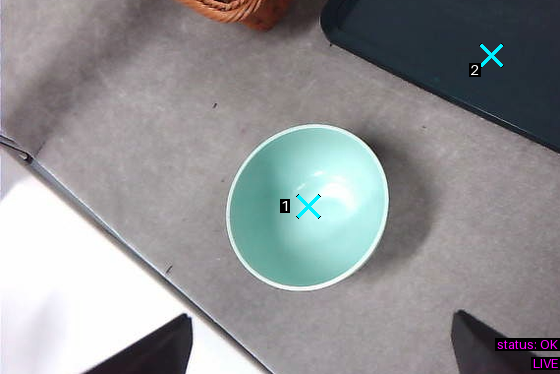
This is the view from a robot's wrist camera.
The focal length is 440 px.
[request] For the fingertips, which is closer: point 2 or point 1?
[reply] That's point 1.
